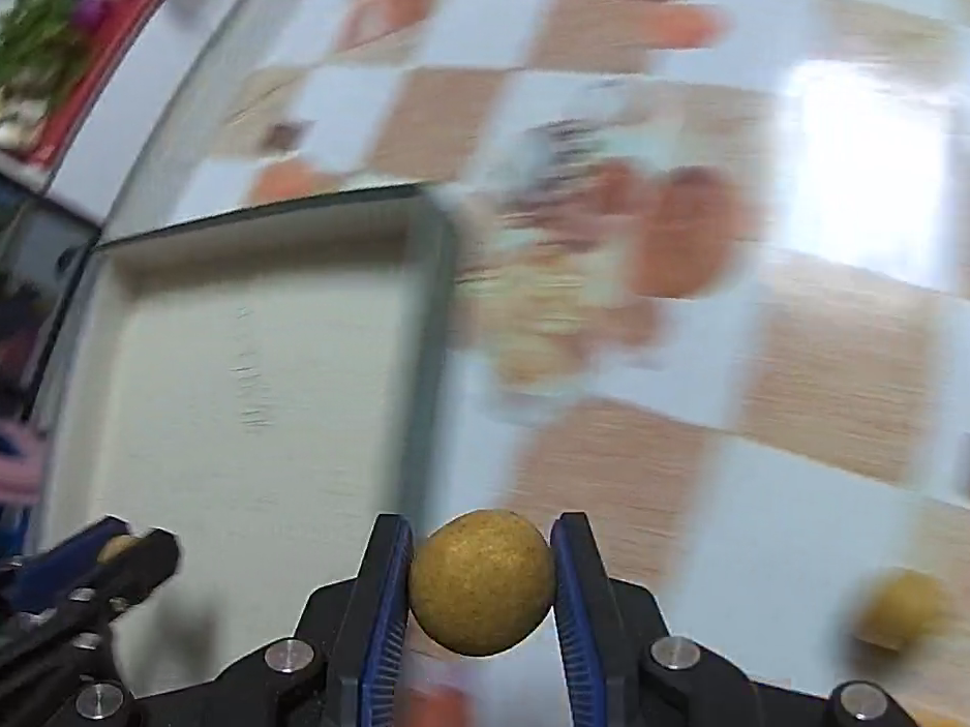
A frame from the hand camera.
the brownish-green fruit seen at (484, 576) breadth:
2.6 cm.
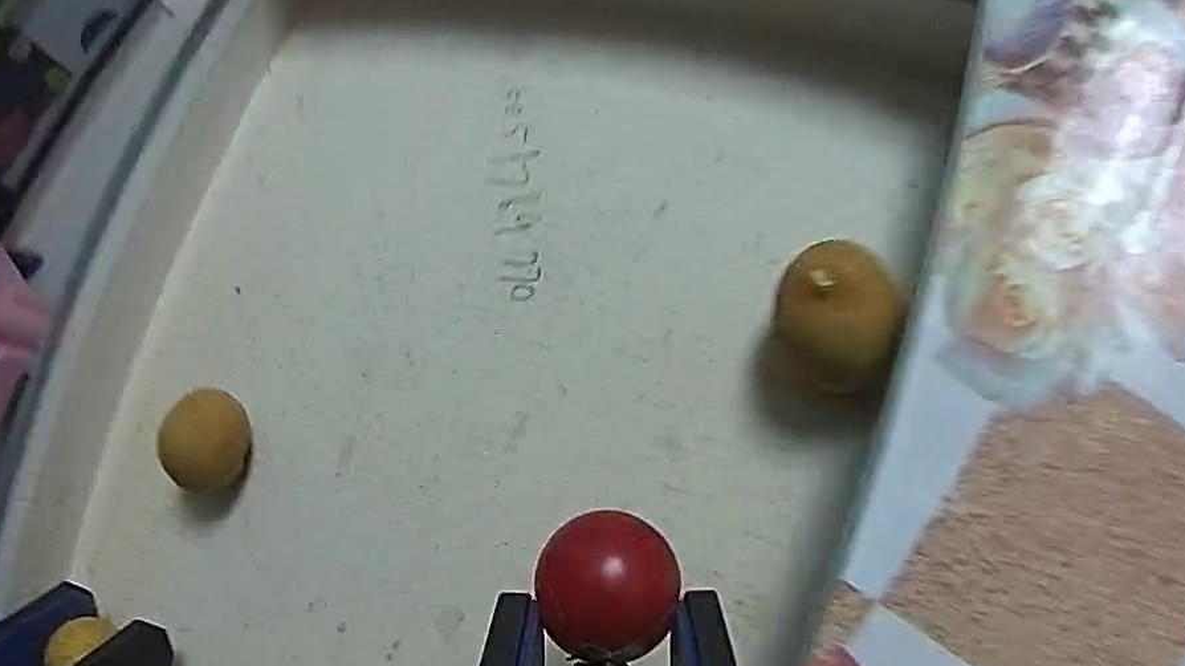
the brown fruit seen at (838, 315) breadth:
2.6 cm.
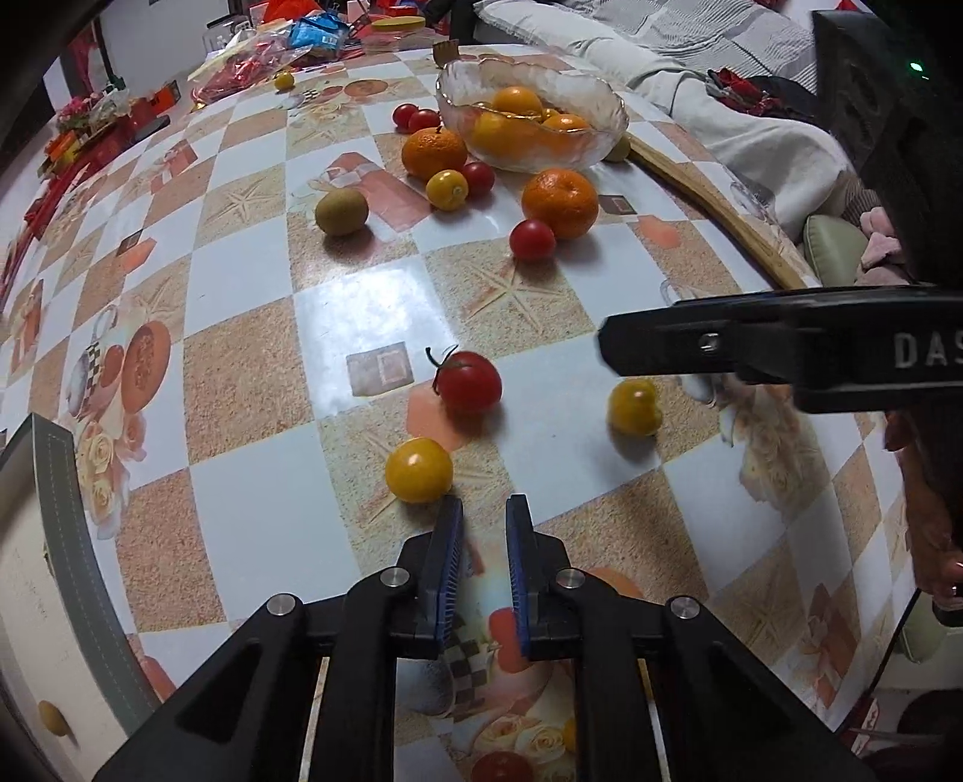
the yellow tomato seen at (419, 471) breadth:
2.2 cm.
